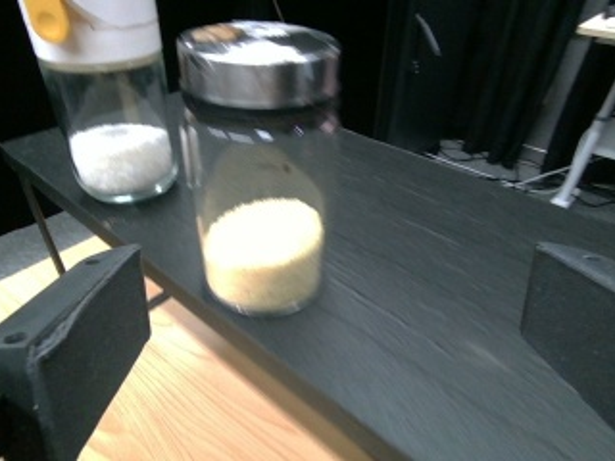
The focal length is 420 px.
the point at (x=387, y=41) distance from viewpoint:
4 feet
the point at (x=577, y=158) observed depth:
5 feet
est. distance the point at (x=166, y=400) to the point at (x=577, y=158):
5 feet
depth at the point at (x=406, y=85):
4 feet
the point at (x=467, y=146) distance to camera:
6 feet
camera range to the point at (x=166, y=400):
1 foot
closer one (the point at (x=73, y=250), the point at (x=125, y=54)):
The point at (x=125, y=54)
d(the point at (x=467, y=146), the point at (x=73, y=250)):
6 feet
